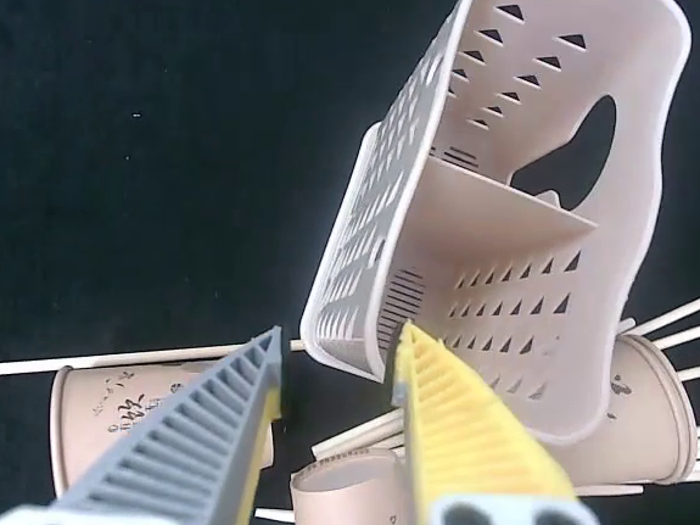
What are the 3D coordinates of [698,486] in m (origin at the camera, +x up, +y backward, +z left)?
(-0.134, -0.334, -0.208)

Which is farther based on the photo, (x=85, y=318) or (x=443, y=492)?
(x=85, y=318)

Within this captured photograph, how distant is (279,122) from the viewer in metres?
0.332

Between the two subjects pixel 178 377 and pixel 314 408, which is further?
pixel 314 408

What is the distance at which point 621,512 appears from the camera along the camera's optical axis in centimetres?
32.5

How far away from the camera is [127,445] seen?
0.290ft

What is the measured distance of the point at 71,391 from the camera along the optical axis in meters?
0.233

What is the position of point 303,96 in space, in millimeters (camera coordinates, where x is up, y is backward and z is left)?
(101, -337, 28)

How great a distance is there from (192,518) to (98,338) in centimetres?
25.1

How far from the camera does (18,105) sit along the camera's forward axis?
316 millimetres

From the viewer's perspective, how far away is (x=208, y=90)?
33.1 centimetres

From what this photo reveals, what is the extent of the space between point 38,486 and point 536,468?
0.943 ft

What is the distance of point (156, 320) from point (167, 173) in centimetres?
8.5

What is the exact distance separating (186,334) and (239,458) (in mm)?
224

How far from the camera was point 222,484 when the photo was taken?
0.275 feet

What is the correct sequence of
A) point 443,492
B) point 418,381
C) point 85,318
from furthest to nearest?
point 85,318 > point 418,381 > point 443,492

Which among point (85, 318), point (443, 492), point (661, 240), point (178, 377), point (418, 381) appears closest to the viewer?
point (443, 492)

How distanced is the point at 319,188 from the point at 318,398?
0.399 ft

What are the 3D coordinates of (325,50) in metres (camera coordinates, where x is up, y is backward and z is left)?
(0.132, -0.345, 0.015)

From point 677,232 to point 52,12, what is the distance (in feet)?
1.334

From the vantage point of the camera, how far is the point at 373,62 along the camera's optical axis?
34.7 centimetres

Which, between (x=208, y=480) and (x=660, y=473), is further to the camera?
(x=660, y=473)

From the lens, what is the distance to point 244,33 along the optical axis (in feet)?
1.115
